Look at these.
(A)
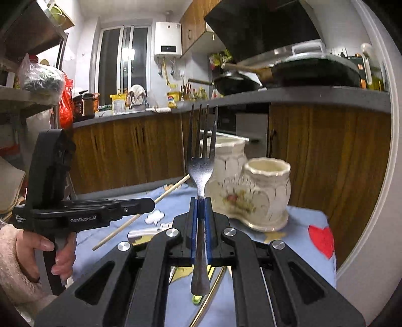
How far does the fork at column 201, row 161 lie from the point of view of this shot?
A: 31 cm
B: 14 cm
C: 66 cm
B
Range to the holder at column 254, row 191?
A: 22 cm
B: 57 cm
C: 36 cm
A
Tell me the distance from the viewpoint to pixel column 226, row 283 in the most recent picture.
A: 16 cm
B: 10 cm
A
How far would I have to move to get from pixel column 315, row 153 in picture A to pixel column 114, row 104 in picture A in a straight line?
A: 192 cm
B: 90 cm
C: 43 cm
A
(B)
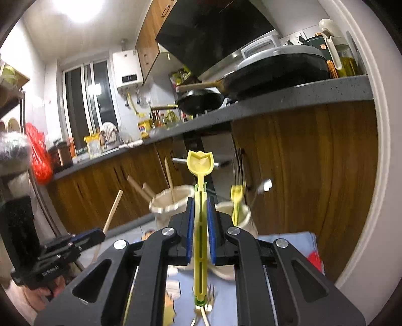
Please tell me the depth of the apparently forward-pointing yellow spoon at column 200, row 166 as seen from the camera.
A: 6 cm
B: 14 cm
B
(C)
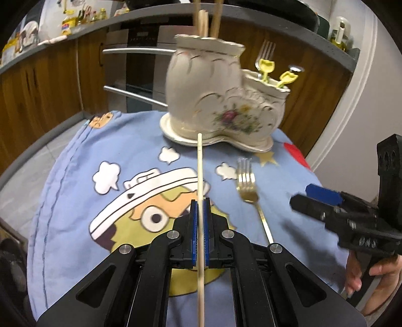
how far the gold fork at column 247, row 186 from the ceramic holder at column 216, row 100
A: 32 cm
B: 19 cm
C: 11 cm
C
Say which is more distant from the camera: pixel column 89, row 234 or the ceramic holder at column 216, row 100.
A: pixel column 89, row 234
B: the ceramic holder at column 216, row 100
B
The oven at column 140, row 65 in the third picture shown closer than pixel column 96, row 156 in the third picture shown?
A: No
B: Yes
A
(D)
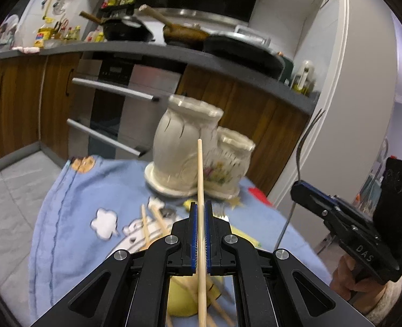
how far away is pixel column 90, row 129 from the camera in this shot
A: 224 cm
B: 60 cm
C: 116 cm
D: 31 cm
B
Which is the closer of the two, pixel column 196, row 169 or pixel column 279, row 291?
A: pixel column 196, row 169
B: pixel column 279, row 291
B
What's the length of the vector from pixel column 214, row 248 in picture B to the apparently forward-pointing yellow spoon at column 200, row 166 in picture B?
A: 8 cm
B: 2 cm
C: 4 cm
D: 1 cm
A
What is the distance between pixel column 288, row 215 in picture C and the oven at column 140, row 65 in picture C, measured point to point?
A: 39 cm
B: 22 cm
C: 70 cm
C
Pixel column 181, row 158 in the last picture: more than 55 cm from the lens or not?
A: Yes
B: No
B
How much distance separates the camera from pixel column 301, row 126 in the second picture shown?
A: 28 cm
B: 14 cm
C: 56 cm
A
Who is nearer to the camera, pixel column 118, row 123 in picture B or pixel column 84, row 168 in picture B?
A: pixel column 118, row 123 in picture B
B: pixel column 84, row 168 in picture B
B
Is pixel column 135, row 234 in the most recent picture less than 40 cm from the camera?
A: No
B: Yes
B
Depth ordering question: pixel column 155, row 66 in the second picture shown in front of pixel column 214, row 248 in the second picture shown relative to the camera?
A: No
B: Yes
A
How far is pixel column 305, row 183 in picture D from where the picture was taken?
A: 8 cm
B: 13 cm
B
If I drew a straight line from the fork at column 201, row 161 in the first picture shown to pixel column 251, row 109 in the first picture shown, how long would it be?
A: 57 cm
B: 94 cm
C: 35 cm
A
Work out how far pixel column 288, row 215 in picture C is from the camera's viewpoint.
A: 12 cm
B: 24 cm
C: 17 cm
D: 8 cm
C
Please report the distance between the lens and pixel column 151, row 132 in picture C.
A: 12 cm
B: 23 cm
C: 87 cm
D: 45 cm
B
